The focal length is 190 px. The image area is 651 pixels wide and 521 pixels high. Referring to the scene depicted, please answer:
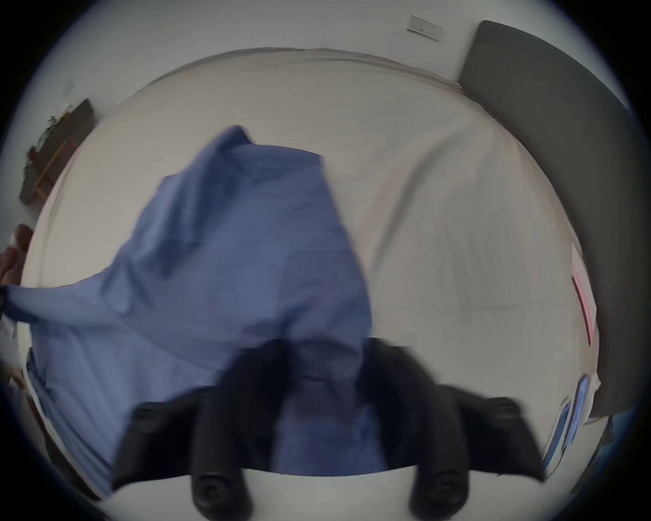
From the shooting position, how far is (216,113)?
20.5 cm

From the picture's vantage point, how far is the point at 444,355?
11.1 centimetres

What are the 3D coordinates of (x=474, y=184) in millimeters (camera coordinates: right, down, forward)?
(187, -96, 183)

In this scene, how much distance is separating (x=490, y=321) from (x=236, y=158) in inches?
12.16

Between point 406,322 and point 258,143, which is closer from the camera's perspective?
point 406,322

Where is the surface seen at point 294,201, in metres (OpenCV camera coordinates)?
(-0.032, -0.062, 0.191)

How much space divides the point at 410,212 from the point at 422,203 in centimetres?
2.1

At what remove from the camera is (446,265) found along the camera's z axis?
0.136 m

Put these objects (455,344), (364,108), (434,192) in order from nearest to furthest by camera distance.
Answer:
(455,344) → (434,192) → (364,108)

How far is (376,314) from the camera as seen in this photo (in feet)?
0.389

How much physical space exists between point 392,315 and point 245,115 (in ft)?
0.956

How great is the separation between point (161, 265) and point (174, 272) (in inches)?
0.69

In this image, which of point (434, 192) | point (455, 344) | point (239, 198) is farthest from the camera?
point (239, 198)

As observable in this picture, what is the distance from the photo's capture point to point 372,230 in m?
0.141

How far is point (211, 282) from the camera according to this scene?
17.0cm

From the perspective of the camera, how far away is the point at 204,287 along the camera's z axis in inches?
6.64

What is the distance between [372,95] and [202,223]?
0.340m

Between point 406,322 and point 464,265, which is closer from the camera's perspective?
point 406,322

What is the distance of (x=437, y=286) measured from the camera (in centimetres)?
12.9

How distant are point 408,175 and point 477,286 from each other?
0.404 ft

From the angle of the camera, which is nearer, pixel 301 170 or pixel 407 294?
pixel 407 294

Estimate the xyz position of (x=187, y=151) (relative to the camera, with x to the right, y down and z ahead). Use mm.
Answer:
(-164, -131, 168)

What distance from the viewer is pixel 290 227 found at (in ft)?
0.590
